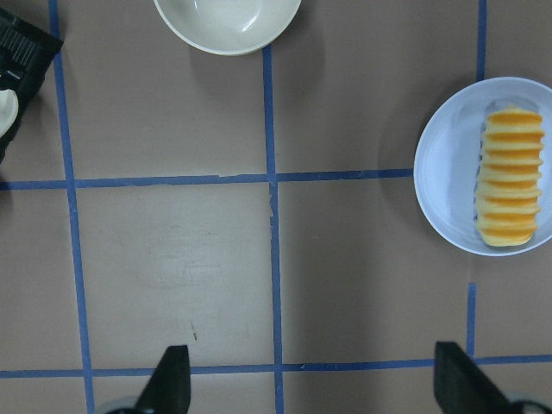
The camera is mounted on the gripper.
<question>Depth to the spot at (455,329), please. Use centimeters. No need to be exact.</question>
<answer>50 centimeters</answer>
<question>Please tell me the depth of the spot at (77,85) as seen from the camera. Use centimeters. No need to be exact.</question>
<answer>46 centimeters</answer>
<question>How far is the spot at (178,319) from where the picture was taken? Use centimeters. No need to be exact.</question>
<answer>49 centimeters</answer>
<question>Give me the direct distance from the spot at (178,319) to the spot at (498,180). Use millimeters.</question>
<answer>403 millimeters</answer>
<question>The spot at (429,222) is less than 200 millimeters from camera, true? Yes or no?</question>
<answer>No</answer>
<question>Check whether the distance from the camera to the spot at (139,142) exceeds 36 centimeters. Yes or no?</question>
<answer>Yes</answer>
